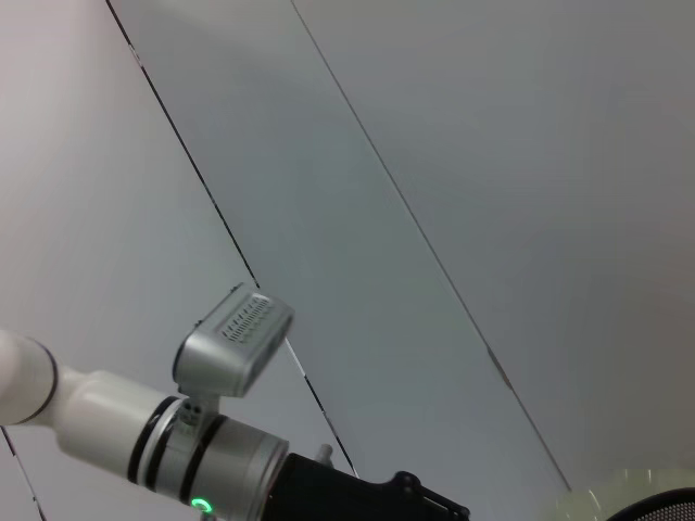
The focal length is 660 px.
Comparing pixel (142, 25) and pixel (474, 457), the smaller distance from the camera belongs to pixel (474, 457).
In terms of distance to the camera, between pixel (508, 354) and pixel (36, 52) the larger belongs to pixel (36, 52).
For pixel (344, 159) versus pixel (173, 83), closer to the camera is pixel (344, 159).
Seen from the camera, pixel (141, 81) lies at a depth of 1084 mm.
Measured in 3D, the distance from pixel (474, 457) to pixel (36, 52) is 863 mm.
